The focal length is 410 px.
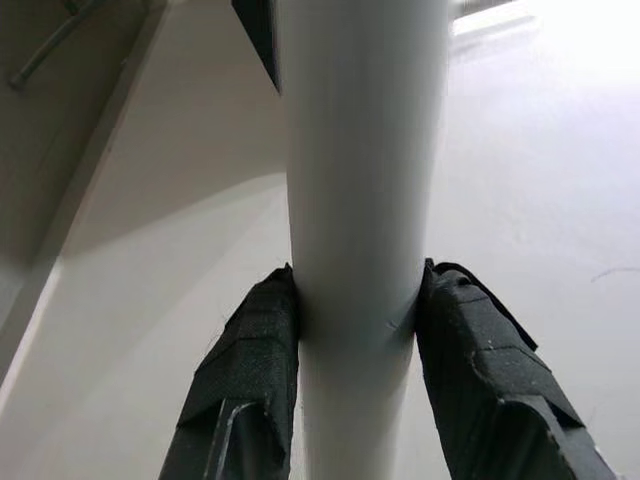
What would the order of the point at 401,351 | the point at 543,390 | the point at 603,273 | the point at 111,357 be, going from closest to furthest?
the point at 543,390, the point at 401,351, the point at 603,273, the point at 111,357

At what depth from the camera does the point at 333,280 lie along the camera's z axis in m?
0.08

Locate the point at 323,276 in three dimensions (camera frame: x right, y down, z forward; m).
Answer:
(0.001, 0.008, 0.081)

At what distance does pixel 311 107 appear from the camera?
2.60 inches

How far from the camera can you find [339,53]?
0.200 feet

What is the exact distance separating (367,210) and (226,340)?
34 mm

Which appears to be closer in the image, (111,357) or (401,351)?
(401,351)

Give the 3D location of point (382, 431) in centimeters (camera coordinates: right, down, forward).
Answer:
(1.6, 5.1, 10.5)

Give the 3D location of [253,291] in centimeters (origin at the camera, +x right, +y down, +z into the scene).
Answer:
(-1.4, 1.2, 8.7)

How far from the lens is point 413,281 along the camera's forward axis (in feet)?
0.28

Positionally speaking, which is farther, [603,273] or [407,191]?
[603,273]

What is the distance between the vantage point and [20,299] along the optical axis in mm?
856

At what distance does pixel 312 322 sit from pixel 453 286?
31mm

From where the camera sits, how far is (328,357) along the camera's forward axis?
92 millimetres

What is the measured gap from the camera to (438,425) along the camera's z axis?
0.08 m

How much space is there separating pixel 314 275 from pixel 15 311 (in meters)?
1.01

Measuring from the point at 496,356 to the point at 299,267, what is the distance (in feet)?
0.13

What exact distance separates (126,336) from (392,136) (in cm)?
80.4

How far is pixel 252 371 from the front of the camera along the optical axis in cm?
6.4

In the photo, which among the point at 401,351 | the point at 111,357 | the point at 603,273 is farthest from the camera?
the point at 111,357

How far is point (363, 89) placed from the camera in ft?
0.20

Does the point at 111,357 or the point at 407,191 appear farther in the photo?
the point at 111,357
